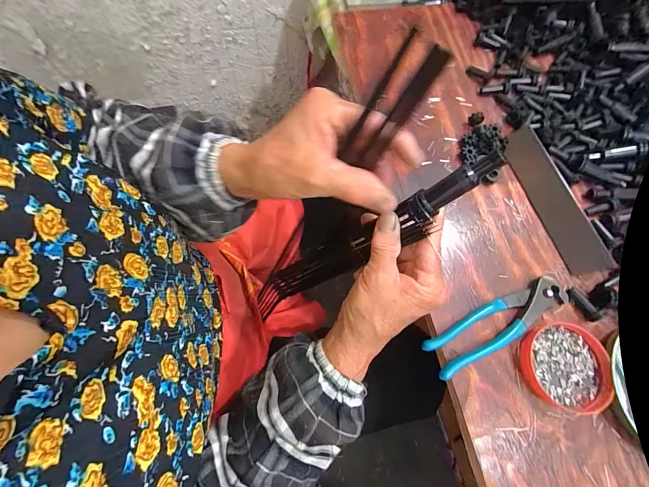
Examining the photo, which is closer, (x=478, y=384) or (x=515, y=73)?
(x=478, y=384)

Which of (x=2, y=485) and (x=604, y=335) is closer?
(x=2, y=485)

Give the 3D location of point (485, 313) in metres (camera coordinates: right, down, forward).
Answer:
(0.166, 0.072, 0.295)

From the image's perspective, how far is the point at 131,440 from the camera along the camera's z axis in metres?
0.165

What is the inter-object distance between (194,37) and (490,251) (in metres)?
0.782

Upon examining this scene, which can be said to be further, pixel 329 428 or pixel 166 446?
pixel 329 428

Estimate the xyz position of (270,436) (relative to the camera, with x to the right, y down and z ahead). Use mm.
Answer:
(-44, 158, 236)

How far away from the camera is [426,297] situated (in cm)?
22.6

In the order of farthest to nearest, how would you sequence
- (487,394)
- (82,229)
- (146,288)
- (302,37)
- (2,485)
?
(302,37) → (487,394) → (146,288) → (82,229) → (2,485)

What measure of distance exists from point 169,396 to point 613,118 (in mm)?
604

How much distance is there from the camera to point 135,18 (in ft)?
2.017

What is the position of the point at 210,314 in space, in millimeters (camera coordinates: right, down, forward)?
(-115, 72, 290)

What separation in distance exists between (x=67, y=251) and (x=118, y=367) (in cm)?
7.4

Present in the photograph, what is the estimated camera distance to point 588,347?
0.290 meters

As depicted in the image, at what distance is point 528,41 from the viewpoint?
44.9 cm

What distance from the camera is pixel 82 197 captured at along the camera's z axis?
0.184 metres

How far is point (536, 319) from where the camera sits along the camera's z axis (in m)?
0.296

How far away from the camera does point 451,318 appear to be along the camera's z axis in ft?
0.986

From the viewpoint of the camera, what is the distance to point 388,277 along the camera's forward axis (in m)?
0.225

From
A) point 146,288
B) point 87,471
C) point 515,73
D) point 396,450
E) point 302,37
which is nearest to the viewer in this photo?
point 87,471

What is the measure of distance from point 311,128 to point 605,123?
1.450 ft

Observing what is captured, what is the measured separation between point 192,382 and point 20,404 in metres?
0.113

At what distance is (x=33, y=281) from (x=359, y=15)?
0.553m
